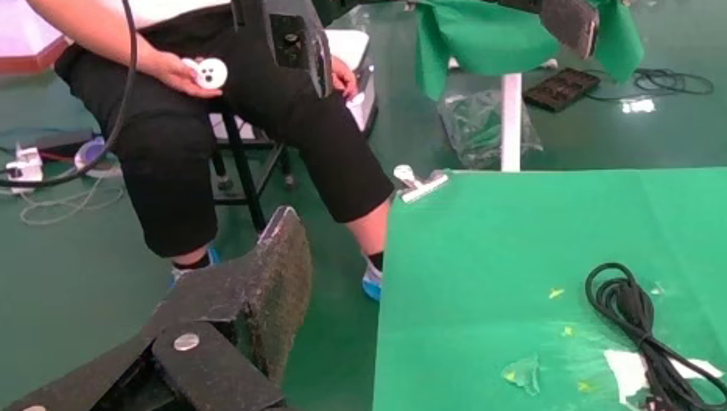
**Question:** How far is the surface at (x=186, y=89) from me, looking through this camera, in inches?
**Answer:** The range from the camera to the surface at (x=186, y=89) is 47 in.

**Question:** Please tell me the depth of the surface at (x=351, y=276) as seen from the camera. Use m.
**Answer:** From the viewpoint of this photo, the surface at (x=351, y=276) is 1.77 m away.

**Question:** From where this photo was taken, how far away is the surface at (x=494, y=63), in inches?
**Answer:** From the viewpoint of this photo, the surface at (x=494, y=63) is 63 in away.

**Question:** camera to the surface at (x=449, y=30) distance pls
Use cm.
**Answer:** Measured from the camera, the surface at (x=449, y=30) is 163 cm away.

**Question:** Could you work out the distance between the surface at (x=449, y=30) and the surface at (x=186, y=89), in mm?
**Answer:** distance from the surface at (x=449, y=30) to the surface at (x=186, y=89) is roughly 706 mm

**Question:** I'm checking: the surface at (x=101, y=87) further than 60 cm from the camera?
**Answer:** Yes

